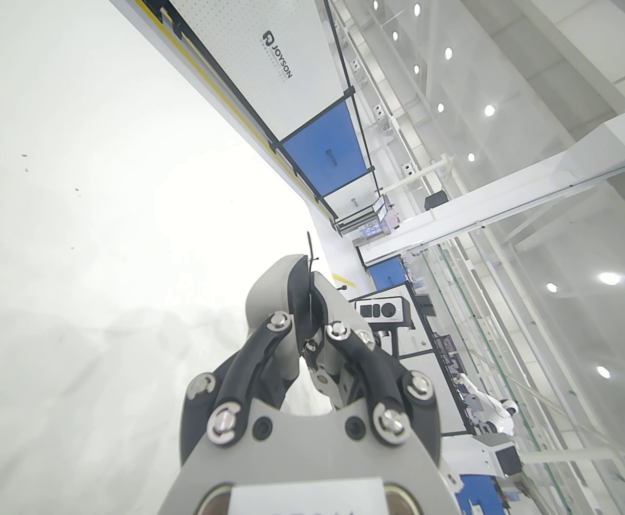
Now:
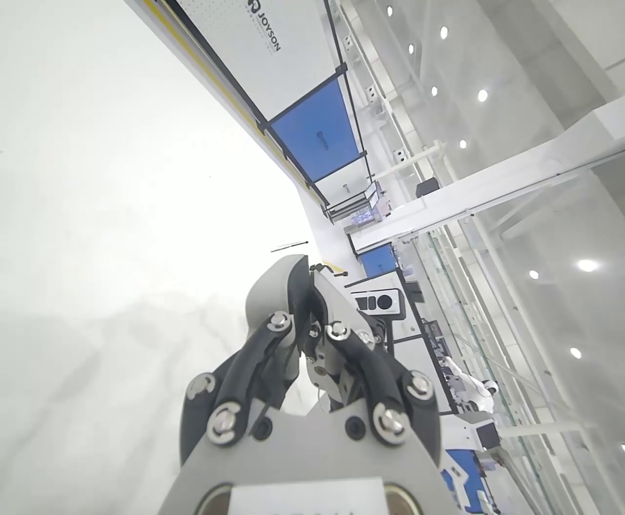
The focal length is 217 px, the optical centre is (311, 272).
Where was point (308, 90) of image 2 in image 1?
[317, 112]
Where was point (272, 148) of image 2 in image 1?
[283, 165]
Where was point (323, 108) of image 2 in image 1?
[332, 128]
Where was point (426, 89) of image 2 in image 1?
[432, 106]
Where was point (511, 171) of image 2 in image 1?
[521, 184]
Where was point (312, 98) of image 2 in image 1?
[321, 119]
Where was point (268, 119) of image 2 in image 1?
[280, 139]
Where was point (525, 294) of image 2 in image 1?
[543, 308]
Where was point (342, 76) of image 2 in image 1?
[349, 98]
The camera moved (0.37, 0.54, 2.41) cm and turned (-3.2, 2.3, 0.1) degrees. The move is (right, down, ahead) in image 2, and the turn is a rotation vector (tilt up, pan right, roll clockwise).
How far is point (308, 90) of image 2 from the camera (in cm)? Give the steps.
In image 1: (317, 112)
Lens distortion: small
Corrected for the turn = (317, 112) rotated by (3.2, -2.3, -0.1) degrees = (308, 93)
Parallax in y = 93 - 90 = 3 px, too small to triangulate
Depth by eye ≈ 216.8 cm
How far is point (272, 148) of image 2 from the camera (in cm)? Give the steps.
In image 1: (283, 165)
Lens distortion: small
Corrected for the turn = (283, 165) rotated by (3.2, -2.3, -0.1) degrees = (273, 149)
Parallax in x = 273 - 272 = 1 px, too small to triangulate
Depth by eye ≈ 264.4 cm
